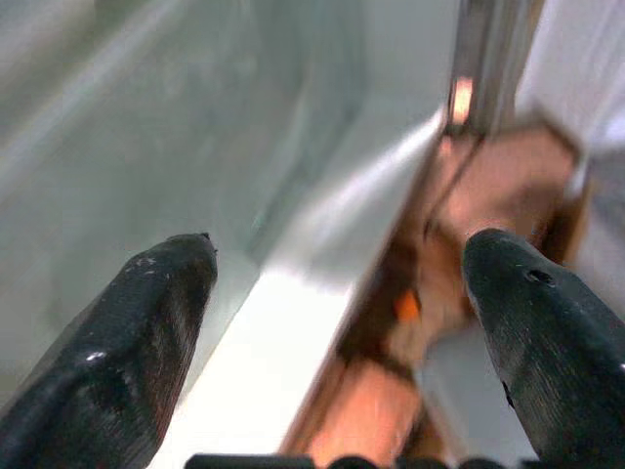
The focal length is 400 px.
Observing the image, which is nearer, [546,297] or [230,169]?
[546,297]

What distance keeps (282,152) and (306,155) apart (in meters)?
0.041

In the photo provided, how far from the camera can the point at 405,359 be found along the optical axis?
20.06 inches

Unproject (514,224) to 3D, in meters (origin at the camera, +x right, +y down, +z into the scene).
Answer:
(0.191, -0.007, 0.373)

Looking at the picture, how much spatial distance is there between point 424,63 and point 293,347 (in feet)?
0.900

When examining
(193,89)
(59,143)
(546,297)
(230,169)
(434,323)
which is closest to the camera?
(546,297)

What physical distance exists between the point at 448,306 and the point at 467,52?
1.041ft

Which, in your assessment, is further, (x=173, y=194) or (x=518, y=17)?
(x=518, y=17)

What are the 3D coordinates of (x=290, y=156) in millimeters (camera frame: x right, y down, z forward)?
(-21, -65, 341)

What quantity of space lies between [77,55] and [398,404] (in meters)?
0.427

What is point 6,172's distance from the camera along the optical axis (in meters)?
0.148

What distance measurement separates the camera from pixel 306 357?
289 mm

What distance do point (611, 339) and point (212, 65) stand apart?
0.225 m

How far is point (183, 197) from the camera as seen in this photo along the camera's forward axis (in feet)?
0.798

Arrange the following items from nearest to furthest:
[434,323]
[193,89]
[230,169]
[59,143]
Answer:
[59,143]
[193,89]
[230,169]
[434,323]

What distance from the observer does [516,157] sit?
0.397 m

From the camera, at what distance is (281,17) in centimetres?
26.2

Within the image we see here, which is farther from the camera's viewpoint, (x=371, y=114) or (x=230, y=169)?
(x=371, y=114)

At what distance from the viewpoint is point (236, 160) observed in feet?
0.909

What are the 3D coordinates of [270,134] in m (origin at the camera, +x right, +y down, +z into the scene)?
(-0.034, -0.075, 0.302)

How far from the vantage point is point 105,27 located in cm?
16.1

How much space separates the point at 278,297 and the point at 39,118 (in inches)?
8.10

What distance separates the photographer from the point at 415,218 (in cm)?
39.8
